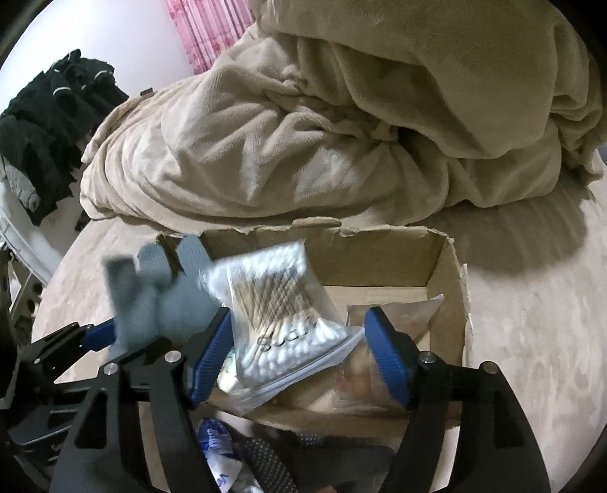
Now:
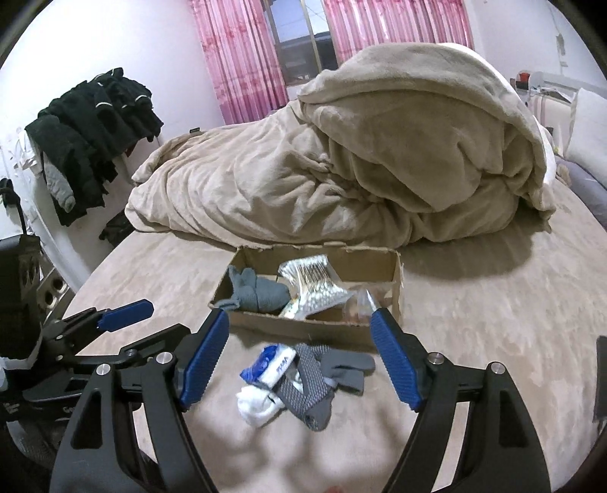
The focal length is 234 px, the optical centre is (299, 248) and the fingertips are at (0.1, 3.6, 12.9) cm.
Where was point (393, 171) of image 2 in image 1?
[428, 65]
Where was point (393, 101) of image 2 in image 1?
out of view
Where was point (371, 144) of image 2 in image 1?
[380, 6]
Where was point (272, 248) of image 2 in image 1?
[203, 235]
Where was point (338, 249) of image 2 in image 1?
[323, 232]
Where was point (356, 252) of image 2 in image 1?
[361, 235]
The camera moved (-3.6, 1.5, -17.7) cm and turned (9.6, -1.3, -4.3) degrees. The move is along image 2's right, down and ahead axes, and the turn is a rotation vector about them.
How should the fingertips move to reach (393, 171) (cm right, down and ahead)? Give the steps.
Match in image 1: (428, 65)
Lens distortion: too large to triangulate
Depth ≈ 28.3 cm
Right of the camera ≈ 12.4 cm
Down from the camera ≈ -10.3 cm
From the fingertips = (right, down, depth) − fingertips = (12.4, -10.3, 28.3) − (0.1, 3.6, 12.9) = (12.3, -13.9, 15.4) cm
Is that point where the fingertips would close? no
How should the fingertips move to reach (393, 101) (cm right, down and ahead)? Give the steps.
Match in image 1: out of view, so can't triangulate
Depth ≈ 20.9 cm
Right of the camera ≈ 10.5 cm
Down from the camera ≈ -16.5 cm
From the fingertips = (right, down, depth) − fingertips = (10.5, -16.5, 20.9) − (0.1, 3.6, 12.9) = (10.4, -20.1, 8.0) cm
Is that point where the fingertips would close? no
